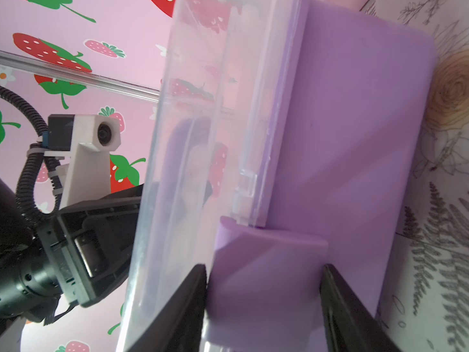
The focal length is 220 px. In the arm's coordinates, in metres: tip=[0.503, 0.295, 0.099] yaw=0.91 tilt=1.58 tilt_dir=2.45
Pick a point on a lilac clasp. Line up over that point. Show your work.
Lilac clasp: at (270, 253)
Where the gripper would land: (418, 310)
Offset right in the picture ≈ 0.017 m, ignoring height (the point only appears left of the landing spot because of the viewpoint)
Offset up in the picture ≈ -0.003 m
Picture right, in the arm's axes = (cos(yaw), sin(yaw)) = (cos(0.91), sin(0.91)) = (0.614, 0.790)
Picture up, in the arm's axes = (-sin(yaw), cos(yaw)) = (-0.790, 0.614)
Move = offset right * picture right + offset up * picture up = 0.017 * (0.614, 0.790) + (-0.003) * (-0.790, 0.614) = (0.013, 0.012) m
New position = tip + move = (0.503, 0.295) + (0.013, 0.012) = (0.516, 0.307) m
Distance to move = sqrt(0.013^2 + 0.012^2) = 0.018 m
Lined up before moving (within 0.02 m)? 0.018 < 0.02, so yes
